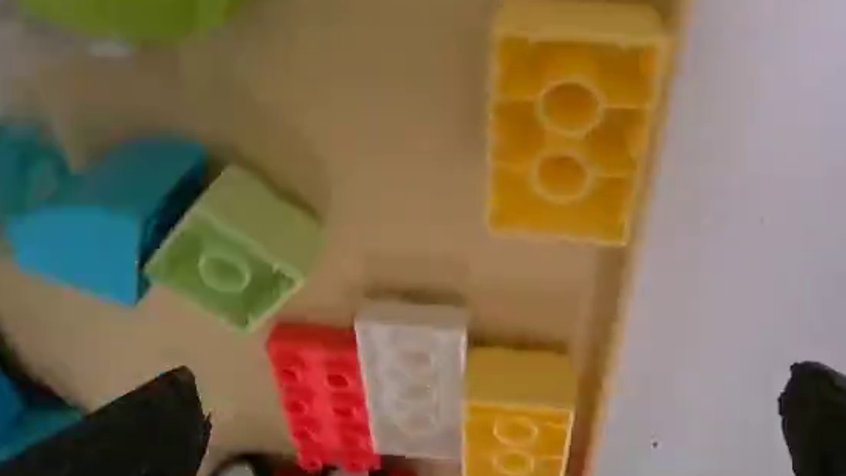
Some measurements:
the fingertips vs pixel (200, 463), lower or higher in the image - higher
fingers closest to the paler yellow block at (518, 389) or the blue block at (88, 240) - the paler yellow block
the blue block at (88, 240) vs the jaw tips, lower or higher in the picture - higher
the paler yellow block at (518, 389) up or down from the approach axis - down
